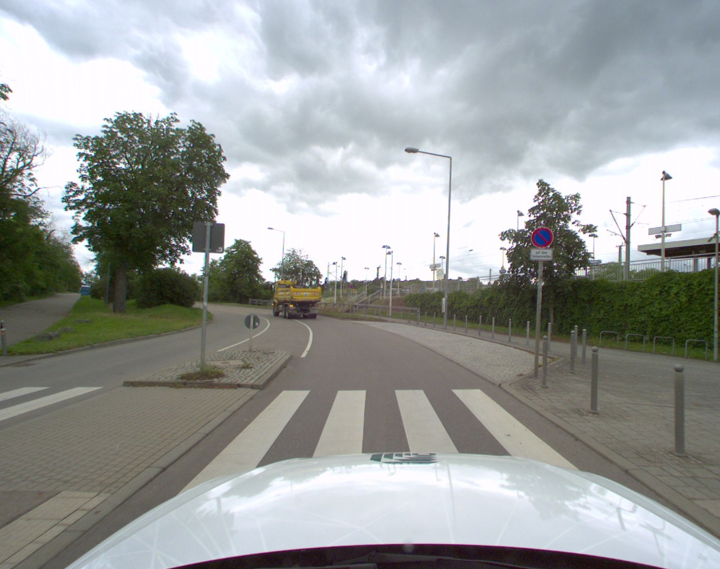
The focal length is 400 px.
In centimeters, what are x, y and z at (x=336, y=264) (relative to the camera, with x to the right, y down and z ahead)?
(-258, -235, 4884)

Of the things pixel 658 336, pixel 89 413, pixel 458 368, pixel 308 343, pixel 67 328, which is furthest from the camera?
pixel 658 336

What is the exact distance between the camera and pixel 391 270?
36.9 meters

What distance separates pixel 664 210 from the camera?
66.9 feet

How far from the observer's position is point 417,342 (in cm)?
1506

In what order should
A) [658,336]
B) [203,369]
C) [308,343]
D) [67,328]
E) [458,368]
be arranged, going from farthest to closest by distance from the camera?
[658,336]
[67,328]
[308,343]
[458,368]
[203,369]

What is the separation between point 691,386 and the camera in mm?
7405

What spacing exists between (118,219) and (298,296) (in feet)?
42.1

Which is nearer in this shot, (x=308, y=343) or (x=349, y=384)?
(x=349, y=384)

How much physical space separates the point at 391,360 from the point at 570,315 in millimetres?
17886

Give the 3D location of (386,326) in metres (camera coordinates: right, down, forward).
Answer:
(1.73, 2.53, 24.27)

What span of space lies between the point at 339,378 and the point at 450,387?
7.80 ft

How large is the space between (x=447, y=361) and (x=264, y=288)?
74294 millimetres

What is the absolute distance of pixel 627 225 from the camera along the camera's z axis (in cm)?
3020

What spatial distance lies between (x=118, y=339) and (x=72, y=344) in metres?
2.00

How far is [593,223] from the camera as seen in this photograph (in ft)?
72.5

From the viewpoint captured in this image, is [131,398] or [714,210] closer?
[131,398]

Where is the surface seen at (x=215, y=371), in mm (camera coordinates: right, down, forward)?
(-2814, 1705, 8165)

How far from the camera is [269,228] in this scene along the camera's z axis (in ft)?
176

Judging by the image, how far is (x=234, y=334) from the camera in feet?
63.7

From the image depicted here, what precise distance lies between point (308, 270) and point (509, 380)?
56.5 metres

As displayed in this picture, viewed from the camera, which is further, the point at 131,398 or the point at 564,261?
the point at 564,261

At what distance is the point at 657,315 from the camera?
18945 millimetres
